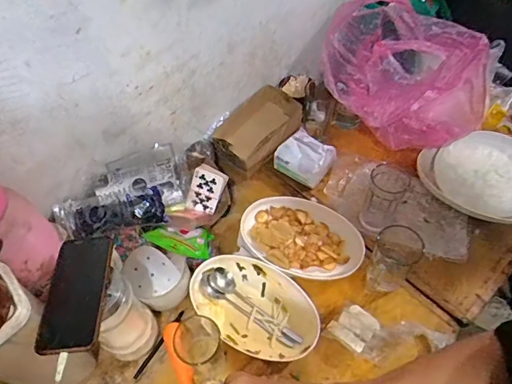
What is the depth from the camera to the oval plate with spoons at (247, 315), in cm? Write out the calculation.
Edge pixels: (193, 272), (315, 346)
Real span across the line of sight ≈ 25.6 cm
Span in the image = sqrt((315 - 193)^2 + (346 - 272)^2) = 143 px
Focal length ≈ 410 px
Distance from the camera = focal length * real span / span in the image = 410 * 25.6 / 143 = 73.4 cm
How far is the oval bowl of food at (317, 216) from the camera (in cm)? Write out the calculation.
Edge pixels: (241, 220), (364, 258)
Real span across the line of sight ≈ 25.0 cm
Span in the image = sqrt((364 - 241)^2 + (258 - 220)^2) = 129 px
Distance from the camera = focal length * real span / span in the image = 410 * 25.0 / 129 = 79.5 cm
